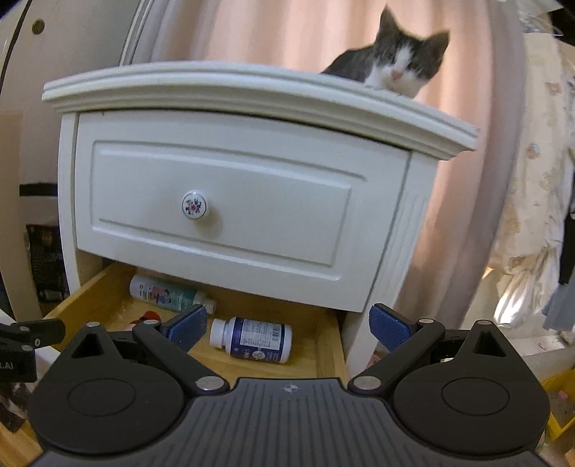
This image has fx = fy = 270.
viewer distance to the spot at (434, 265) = 76.9 cm
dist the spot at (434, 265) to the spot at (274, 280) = 68.0 cm
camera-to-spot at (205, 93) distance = 21.2 cm
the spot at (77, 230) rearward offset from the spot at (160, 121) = 4.5 cm
